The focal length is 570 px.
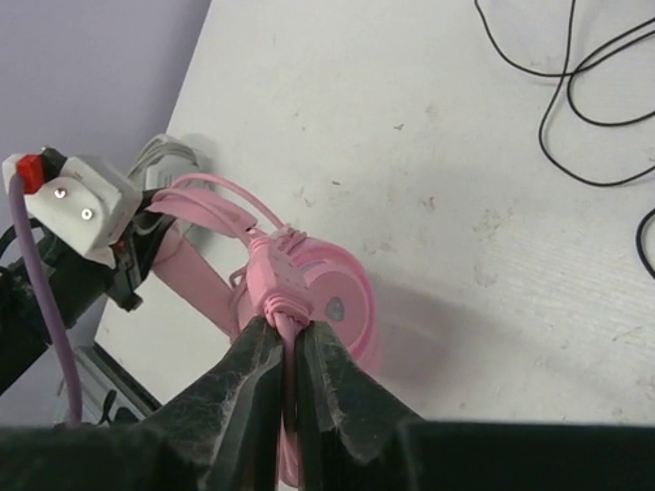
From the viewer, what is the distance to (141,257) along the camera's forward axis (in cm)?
42.8

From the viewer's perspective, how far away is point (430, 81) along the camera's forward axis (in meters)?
0.577

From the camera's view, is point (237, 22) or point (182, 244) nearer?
point (182, 244)

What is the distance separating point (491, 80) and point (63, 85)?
60.2 cm

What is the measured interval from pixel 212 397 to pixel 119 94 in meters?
0.870

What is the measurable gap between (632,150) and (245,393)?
0.437 meters

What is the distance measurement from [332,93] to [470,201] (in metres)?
0.237

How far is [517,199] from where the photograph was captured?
48.8cm

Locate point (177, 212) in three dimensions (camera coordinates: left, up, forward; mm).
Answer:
(113, 24, 422)

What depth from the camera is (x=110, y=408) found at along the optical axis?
0.815 meters

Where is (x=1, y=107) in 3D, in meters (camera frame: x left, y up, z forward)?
(0.446, 0.189, 0.751)

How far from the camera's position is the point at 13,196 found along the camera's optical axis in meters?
0.298

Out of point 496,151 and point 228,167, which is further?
point 228,167

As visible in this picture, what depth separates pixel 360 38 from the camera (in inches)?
25.79

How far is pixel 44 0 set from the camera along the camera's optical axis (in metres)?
0.753

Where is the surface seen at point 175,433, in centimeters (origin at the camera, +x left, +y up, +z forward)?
(1.9, -2.4, 7.0)

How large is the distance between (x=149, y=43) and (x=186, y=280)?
0.551m

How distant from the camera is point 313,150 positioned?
2.180 ft

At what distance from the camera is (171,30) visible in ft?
2.922

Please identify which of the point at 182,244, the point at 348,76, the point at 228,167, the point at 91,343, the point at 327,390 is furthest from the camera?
the point at 91,343

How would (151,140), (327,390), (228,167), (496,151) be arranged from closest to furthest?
1. (327,390)
2. (496,151)
3. (228,167)
4. (151,140)

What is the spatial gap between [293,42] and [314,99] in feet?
0.340

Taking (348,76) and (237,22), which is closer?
(348,76)
